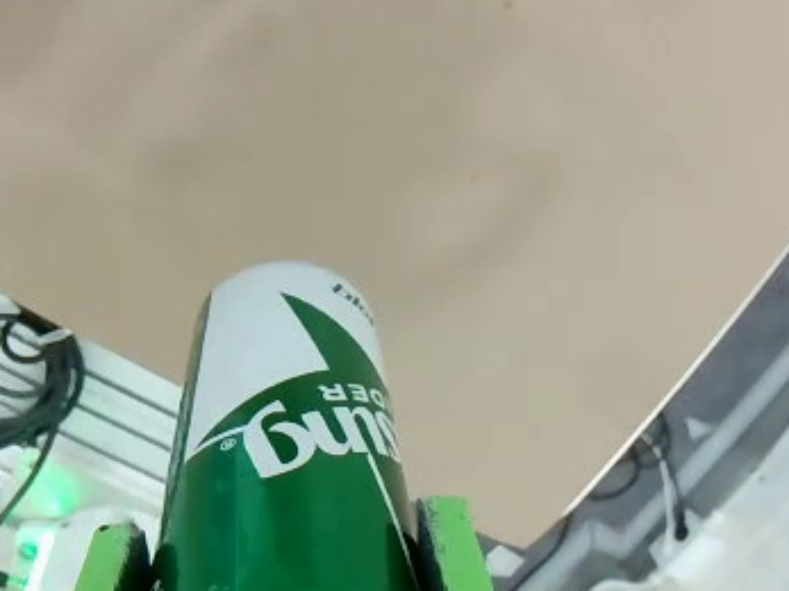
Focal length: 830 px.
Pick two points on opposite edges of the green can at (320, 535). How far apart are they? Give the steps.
True size ≈ 4.2 cm
Edges: (164, 518), (408, 546)
Apparent size = √((408 − 164)² + (546 − 518)²) = 246 px
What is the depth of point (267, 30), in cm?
37.1
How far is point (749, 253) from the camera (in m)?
0.448
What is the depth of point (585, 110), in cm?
40.3
